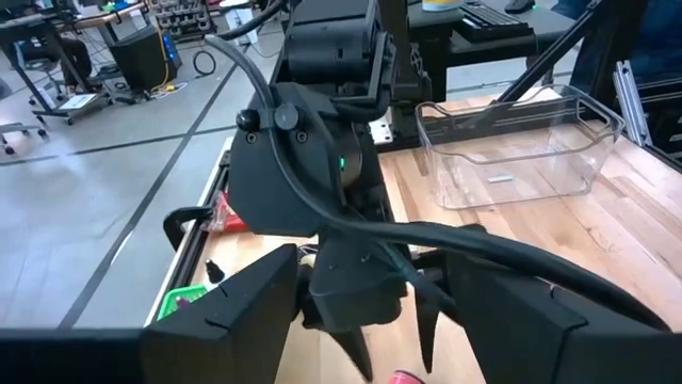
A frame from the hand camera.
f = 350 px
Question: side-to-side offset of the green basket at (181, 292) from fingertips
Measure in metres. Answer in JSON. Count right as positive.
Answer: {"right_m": -0.196}

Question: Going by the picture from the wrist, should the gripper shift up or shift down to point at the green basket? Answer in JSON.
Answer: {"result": "down"}

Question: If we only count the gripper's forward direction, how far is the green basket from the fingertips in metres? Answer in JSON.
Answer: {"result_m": 0.233}

